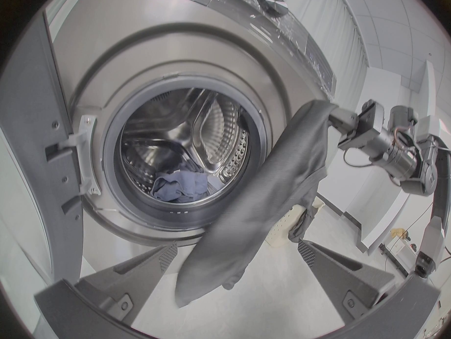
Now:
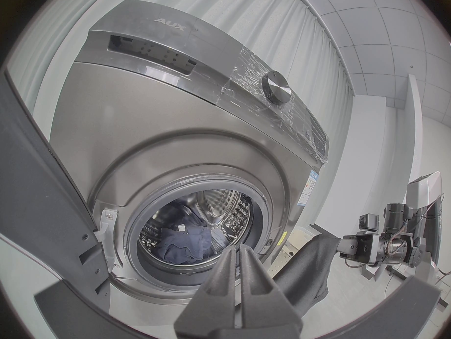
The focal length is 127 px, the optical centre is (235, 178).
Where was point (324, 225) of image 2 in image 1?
[324, 192]
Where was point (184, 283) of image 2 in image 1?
[173, 221]
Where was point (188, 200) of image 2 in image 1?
[183, 142]
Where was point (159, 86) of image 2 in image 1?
out of view
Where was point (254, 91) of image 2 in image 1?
out of view
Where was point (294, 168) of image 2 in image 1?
[297, 90]
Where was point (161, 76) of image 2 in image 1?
out of view
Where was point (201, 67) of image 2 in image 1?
out of view
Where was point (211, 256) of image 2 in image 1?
[205, 197]
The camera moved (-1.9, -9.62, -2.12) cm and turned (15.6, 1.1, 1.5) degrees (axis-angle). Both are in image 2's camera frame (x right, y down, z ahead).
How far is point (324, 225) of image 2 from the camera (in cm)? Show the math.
Same point in image 1: (324, 192)
Lens distortion: too large to triangulate
Depth by eye ≈ 192.2 cm
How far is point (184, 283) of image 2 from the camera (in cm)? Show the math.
Same point in image 1: (173, 221)
Lens distortion: too large to triangulate
Depth by eye ≈ 25.9 cm
